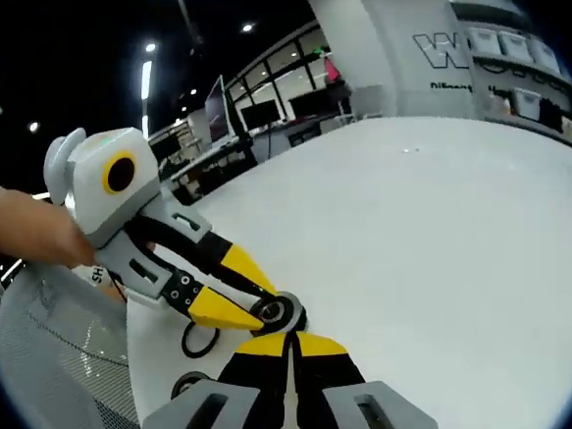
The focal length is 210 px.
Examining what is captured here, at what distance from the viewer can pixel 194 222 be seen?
142 millimetres

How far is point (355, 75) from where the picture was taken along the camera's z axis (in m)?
1.746

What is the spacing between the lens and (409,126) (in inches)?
21.83

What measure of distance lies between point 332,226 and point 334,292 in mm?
93

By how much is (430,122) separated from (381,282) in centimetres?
70.3

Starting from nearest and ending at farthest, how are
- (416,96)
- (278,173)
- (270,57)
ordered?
(278,173), (416,96), (270,57)

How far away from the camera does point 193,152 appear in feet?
11.017

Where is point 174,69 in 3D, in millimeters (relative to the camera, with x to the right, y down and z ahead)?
(-1786, -2367, 2370)

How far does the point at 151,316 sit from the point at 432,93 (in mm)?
2170

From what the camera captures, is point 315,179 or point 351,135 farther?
point 351,135

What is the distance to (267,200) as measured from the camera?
36.5 centimetres

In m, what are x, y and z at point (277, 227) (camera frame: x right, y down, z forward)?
(-0.012, 0.017, 0.275)

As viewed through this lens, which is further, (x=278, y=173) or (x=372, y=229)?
(x=278, y=173)

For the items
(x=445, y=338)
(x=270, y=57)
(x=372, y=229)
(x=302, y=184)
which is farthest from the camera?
(x=270, y=57)

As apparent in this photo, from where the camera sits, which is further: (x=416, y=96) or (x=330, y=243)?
(x=416, y=96)

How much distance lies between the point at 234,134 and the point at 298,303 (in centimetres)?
57.8

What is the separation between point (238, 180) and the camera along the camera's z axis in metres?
0.574

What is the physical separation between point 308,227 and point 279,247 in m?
0.045

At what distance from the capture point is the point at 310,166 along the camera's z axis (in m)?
0.455

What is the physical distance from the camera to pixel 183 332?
160 mm

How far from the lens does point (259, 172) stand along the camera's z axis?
564mm

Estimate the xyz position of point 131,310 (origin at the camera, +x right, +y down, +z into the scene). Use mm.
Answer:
(-231, 136, 221)

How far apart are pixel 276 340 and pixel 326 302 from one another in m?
0.075
